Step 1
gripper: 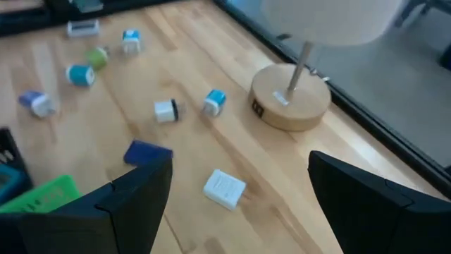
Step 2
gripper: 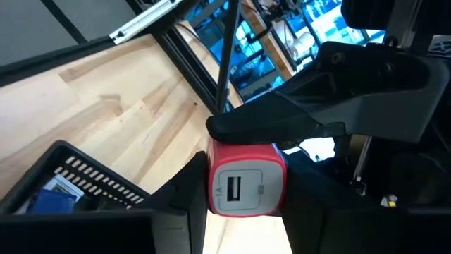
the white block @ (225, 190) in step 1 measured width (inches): 2
